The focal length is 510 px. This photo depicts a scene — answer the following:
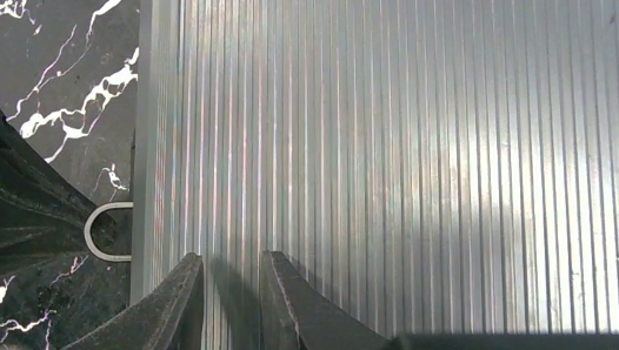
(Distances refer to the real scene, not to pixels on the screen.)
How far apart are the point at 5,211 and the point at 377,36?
0.518 feet

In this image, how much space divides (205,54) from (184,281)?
0.272 feet

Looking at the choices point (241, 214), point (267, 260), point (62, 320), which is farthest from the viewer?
point (62, 320)

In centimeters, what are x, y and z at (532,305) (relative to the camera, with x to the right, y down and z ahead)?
(5.7, 3.4, 14.1)

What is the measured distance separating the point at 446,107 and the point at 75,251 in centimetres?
18.1

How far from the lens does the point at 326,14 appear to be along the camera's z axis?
0.163 metres

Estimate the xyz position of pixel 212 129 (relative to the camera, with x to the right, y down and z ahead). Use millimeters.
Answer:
(-32, -15, 164)

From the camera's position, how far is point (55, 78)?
11.99 inches

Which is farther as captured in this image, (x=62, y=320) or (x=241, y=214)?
(x=62, y=320)

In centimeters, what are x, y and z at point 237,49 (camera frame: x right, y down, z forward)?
(-2.4, -4.1, 16.6)

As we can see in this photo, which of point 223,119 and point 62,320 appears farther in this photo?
point 62,320

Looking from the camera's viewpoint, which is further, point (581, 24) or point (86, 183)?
point (86, 183)

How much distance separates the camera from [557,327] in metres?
0.139

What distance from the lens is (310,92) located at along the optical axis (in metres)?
0.160

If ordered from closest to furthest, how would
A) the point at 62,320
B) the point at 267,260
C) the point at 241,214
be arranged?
1. the point at 267,260
2. the point at 241,214
3. the point at 62,320

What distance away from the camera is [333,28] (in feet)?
0.533

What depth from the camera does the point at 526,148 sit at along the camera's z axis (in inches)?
5.79

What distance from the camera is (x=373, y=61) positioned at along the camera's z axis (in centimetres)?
15.8

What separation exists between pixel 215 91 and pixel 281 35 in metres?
0.027

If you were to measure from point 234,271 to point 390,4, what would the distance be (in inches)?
3.73

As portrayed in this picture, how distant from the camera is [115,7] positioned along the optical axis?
299 mm

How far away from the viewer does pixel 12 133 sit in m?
0.200

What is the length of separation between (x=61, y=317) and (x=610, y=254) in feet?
0.891
